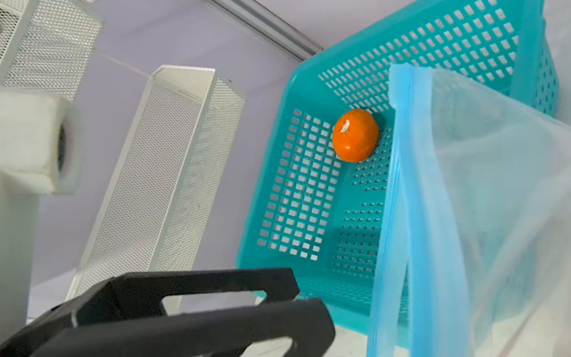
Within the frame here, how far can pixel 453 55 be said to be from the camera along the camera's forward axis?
0.363 m

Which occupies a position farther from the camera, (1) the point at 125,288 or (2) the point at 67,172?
(1) the point at 125,288

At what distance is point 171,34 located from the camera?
2.222 ft

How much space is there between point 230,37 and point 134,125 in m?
0.207

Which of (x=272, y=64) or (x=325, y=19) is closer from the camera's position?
(x=325, y=19)

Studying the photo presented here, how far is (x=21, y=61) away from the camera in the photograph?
0.457 meters

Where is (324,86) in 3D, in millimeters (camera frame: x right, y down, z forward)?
(53, -106, 525)

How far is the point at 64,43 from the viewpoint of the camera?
0.485 m

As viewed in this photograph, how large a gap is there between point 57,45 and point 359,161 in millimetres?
328

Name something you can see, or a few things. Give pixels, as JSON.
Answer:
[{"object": "zipper", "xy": [400, 226]}]

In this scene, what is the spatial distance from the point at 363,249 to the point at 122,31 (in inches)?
17.32

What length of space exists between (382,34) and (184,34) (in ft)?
1.252

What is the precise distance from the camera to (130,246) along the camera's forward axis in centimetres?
60.8

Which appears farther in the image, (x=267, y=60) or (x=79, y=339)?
(x=267, y=60)

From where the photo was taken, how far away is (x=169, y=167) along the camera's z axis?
2.066ft

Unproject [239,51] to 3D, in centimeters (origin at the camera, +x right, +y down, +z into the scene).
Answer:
(-6.4, -19.1, 72.1)

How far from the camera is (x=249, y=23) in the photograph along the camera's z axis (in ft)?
2.357

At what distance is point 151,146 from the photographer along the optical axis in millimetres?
625
